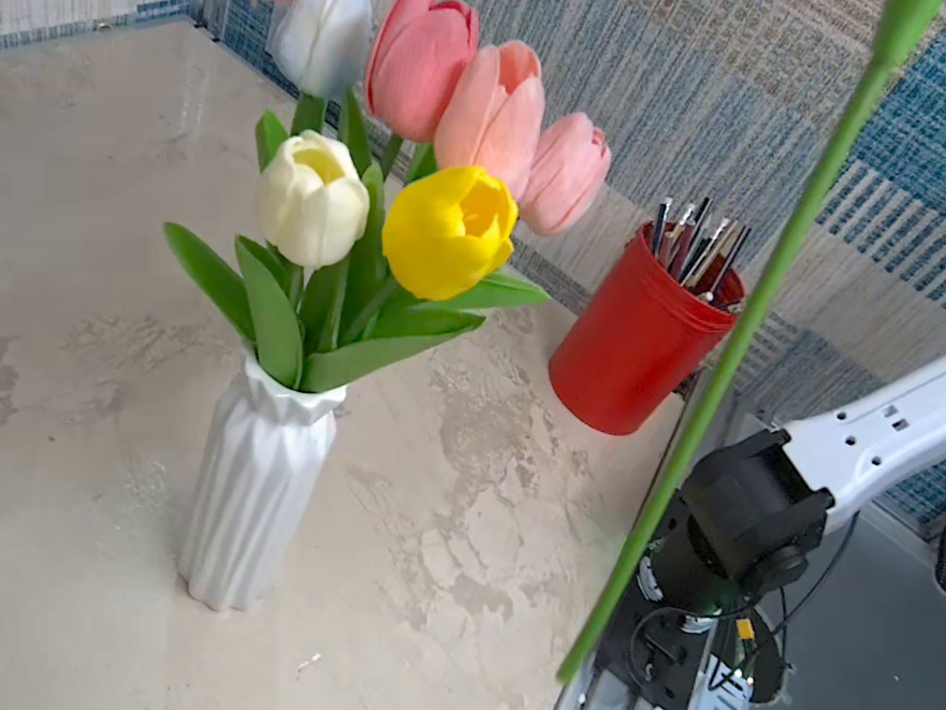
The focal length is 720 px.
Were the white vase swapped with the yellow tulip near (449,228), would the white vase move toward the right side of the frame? yes
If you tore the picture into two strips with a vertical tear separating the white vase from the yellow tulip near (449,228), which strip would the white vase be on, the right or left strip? left
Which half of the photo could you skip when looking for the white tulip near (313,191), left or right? right
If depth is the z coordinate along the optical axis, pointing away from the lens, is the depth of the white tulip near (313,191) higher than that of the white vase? no
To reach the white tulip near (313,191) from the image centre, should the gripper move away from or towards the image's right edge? away from
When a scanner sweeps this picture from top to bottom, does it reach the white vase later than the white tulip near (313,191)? yes
